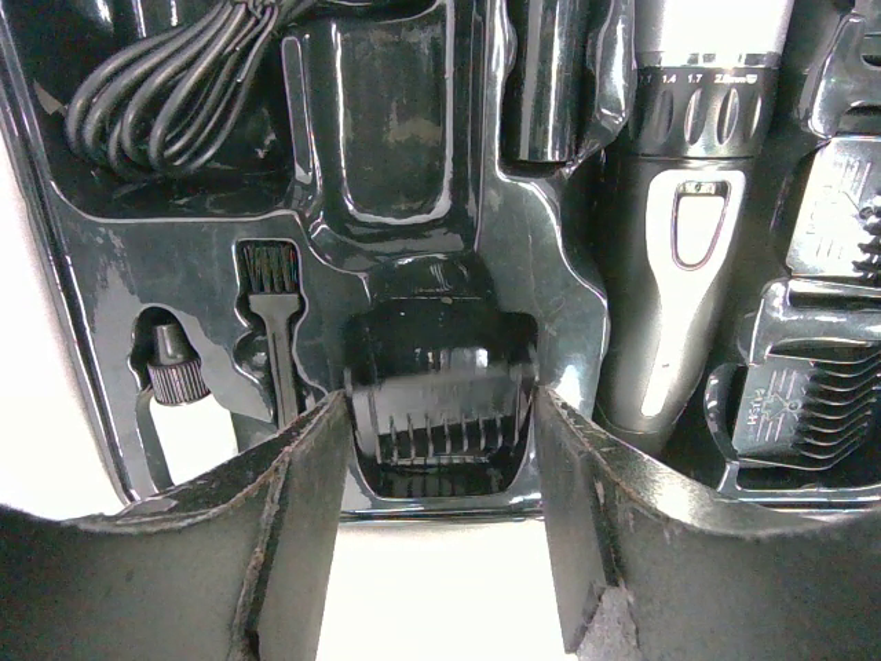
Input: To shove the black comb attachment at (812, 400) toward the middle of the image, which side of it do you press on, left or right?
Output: right
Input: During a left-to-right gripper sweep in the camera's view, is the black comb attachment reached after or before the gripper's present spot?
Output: after
